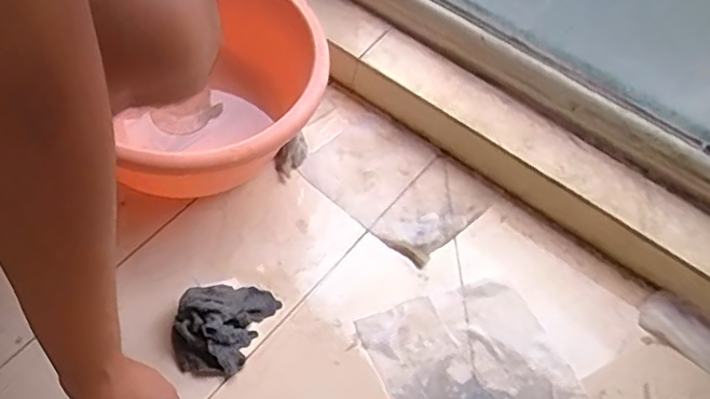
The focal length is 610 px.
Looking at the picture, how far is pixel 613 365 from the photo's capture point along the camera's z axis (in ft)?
2.165

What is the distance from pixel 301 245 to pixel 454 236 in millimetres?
172

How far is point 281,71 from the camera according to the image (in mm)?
749

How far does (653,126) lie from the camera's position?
71.7 cm

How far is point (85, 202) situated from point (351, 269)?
394 mm

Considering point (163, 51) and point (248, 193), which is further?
point (248, 193)

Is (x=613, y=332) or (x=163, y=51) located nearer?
(x=163, y=51)

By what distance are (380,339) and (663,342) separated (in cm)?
28.5

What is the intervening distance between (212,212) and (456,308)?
28.5 cm

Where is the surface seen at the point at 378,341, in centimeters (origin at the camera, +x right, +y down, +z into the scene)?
(2.2, 14.5, 63.3)

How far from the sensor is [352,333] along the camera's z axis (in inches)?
24.85

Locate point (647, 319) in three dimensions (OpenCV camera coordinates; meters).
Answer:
(0.293, 0.127, 0.697)

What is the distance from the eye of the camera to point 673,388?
0.659 meters

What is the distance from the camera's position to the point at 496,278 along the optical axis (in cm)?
70.3

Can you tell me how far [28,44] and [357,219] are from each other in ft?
1.571

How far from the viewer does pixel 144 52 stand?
1.213 ft

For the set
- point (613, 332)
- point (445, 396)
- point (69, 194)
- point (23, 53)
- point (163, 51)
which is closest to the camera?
point (23, 53)

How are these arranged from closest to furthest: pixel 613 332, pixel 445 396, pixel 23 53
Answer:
1. pixel 23 53
2. pixel 445 396
3. pixel 613 332

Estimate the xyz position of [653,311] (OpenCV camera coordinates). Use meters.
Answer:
(0.300, 0.119, 0.702)

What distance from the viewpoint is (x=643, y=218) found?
2.303ft

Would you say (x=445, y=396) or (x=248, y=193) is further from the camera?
(x=248, y=193)

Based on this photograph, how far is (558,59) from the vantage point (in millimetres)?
743

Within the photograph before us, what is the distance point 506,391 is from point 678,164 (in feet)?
0.960
